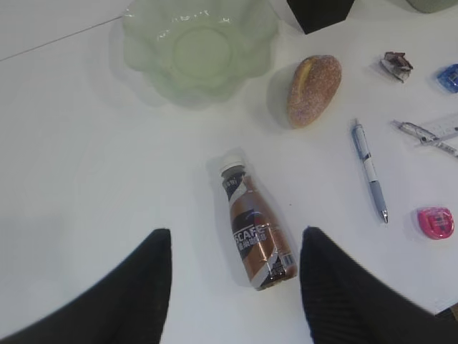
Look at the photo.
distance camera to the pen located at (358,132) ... 49 cm
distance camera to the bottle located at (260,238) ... 40 cm
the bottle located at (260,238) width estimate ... 5 cm
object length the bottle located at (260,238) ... 16 cm
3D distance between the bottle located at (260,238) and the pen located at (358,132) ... 21 cm
